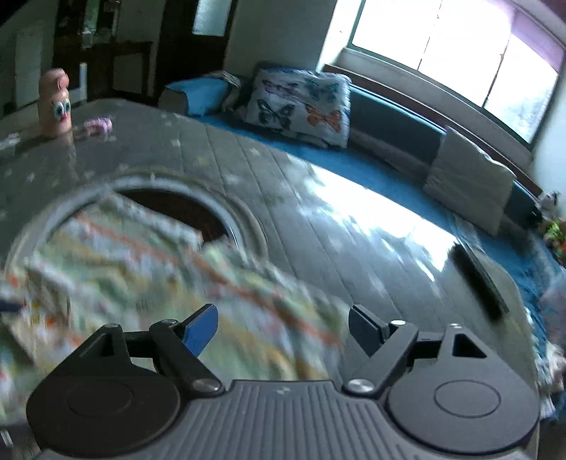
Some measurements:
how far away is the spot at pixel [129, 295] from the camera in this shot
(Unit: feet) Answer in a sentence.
That's 0.7ft.

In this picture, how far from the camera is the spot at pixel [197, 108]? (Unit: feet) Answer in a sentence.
Its depth is about 4.3ft.

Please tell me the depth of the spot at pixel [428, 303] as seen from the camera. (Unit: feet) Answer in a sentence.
The camera is 1.0ft from the spot at pixel [428, 303].

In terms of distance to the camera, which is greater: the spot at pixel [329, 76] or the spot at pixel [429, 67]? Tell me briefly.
The spot at pixel [429, 67], by depth.

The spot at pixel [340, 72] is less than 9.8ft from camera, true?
yep

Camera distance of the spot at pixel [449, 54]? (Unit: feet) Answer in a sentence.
It's 5.1ft away.

